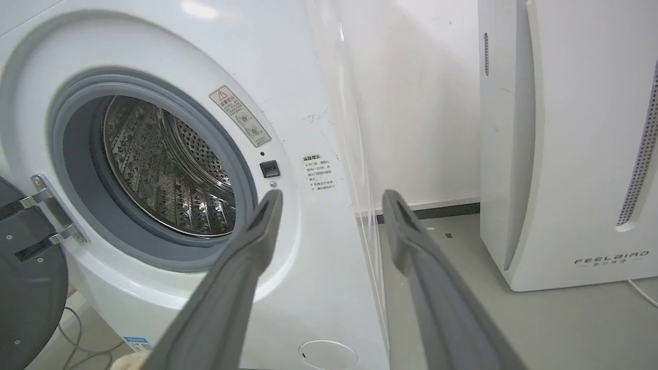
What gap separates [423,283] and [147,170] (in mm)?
603

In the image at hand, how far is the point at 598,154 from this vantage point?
40.0 cm

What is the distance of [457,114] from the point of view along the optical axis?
73.5 cm

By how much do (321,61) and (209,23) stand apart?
11.7 cm

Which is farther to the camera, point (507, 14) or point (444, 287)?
point (507, 14)

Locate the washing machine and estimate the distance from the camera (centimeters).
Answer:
[169,169], 54.4 centimeters

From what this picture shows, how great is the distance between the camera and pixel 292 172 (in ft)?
1.02

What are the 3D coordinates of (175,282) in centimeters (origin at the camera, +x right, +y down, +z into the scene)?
(-29.3, 18.8, 47.8)

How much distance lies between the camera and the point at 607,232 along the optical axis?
468 mm

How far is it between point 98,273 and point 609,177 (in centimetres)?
95.1

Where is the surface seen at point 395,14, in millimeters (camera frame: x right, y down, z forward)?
(174, -444, 647)

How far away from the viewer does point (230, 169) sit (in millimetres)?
336

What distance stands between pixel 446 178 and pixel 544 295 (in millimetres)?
399

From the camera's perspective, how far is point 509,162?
0.49 metres

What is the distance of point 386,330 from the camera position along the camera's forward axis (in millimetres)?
522

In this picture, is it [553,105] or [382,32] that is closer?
[553,105]

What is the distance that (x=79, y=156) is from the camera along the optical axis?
15.90 inches

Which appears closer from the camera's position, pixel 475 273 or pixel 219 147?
pixel 219 147
